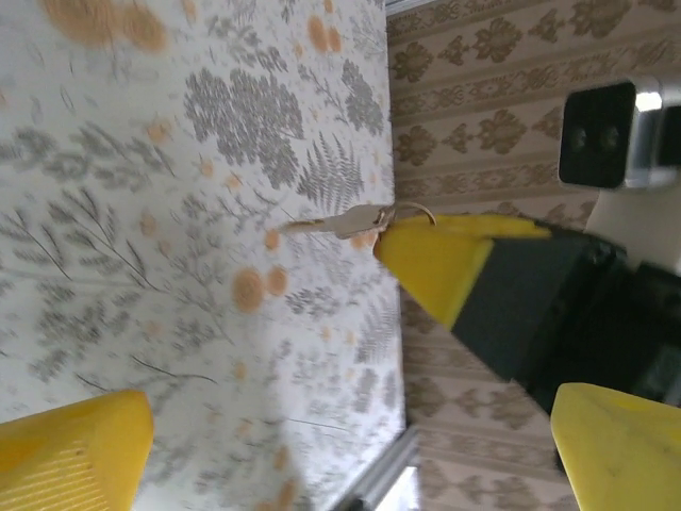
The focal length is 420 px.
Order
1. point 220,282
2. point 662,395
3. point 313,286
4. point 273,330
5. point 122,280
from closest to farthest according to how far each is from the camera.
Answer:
point 662,395
point 122,280
point 220,282
point 273,330
point 313,286

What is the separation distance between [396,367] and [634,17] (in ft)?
1.93

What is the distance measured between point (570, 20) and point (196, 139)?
0.57 meters

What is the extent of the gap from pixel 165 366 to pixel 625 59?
0.67 metres

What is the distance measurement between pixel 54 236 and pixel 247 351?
0.17m

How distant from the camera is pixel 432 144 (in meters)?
0.68

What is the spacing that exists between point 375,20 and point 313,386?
52.9 cm

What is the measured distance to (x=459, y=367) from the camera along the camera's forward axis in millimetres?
668

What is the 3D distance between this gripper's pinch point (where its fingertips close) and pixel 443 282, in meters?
0.06

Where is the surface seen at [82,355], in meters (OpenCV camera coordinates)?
(-0.147, 0.055, 0.230)

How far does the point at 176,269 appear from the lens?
28.8 cm

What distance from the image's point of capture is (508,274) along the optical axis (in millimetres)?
140

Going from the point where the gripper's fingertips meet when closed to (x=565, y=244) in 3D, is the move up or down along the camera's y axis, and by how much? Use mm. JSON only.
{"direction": "up", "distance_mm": 38}

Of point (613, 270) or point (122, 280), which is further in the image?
point (122, 280)

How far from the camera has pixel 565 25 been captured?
0.59 m

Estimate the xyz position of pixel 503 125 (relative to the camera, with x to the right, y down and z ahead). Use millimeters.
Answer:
(244, -201, 631)

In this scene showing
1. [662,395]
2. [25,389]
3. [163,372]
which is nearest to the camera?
[662,395]

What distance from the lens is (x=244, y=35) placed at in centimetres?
35.7

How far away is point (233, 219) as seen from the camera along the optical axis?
33.9 cm

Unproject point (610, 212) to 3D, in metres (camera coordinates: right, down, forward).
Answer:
(0.113, -0.019, 0.174)

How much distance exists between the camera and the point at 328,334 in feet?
1.53

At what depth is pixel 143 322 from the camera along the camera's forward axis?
0.26m

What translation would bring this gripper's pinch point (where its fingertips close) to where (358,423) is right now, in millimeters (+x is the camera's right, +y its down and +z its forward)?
(16, 177, 430)

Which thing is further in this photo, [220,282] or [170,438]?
[220,282]

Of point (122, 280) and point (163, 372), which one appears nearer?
point (122, 280)

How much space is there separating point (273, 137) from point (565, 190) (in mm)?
436

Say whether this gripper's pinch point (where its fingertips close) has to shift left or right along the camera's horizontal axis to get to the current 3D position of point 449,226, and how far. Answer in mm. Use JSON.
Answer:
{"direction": "right", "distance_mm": 39}
